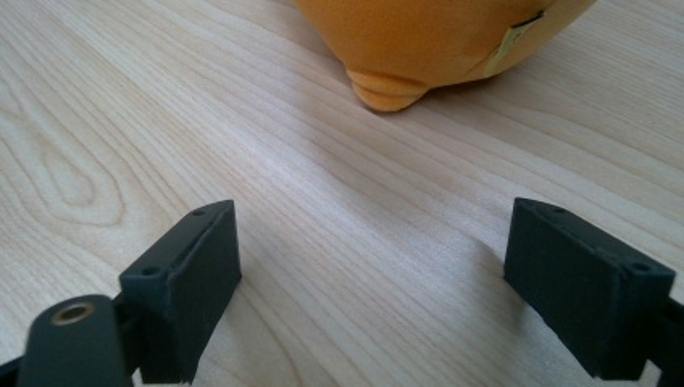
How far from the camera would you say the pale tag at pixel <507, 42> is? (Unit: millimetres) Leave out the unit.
96
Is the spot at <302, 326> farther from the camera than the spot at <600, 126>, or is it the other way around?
spot at <600, 126>
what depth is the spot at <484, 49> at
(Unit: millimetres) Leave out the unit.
100
